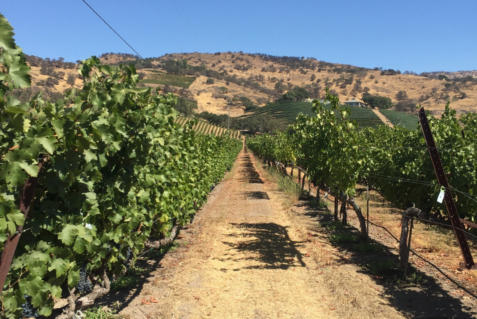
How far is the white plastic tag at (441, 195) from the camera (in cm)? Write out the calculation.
Edge pixels: (443, 186), (439, 203)
True size ≈ 22.5 cm
Apparent size = √((443 - 439)² + (203 - 186)²) = 17 px
Focal length ≈ 350 px
Depth = focal length · true size / apparent size = 350 · 22.5 / 17 = 463.2 cm
